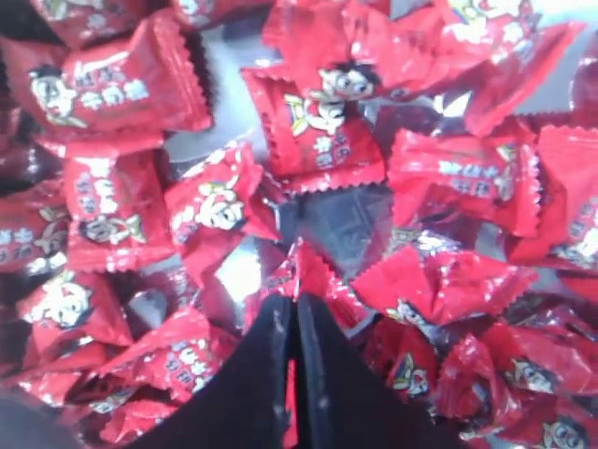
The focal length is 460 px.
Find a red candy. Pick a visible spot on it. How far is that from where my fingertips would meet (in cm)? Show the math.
Where the fingertips would meet: pixel (295, 326), depth ≈ 12.0 cm
Red candy: pixel (135, 81), depth ≈ 10.3 cm
Ahead = object depth − fingertip depth = 10.3 − 12.0 = -1.7 cm
Right of the fingertips ≈ -3.5 cm
Down from the fingertips ≈ -5.9 cm
Straight-line distance = √(ahead² + right² + down²) = √((-1.7)² + (-3.5)² + (-5.9)²) = 7.1 cm
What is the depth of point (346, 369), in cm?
8.1
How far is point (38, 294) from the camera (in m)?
0.12
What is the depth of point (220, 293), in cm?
13.4
